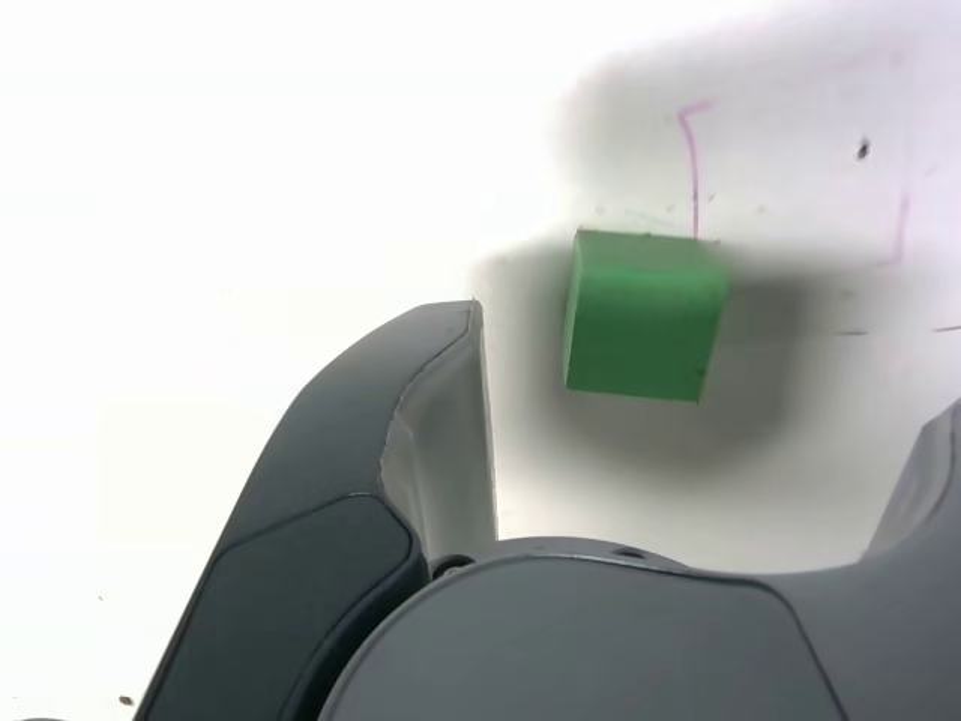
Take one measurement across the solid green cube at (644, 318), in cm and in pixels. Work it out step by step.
Actual size ≈ 5.3 cm
Edge pixels: (636, 397), (654, 234)
Size in pixels = √((654 − 636)² + (397 − 234)²) = 164 px
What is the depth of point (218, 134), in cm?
19.7
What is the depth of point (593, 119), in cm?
18.1
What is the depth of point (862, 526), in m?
0.234
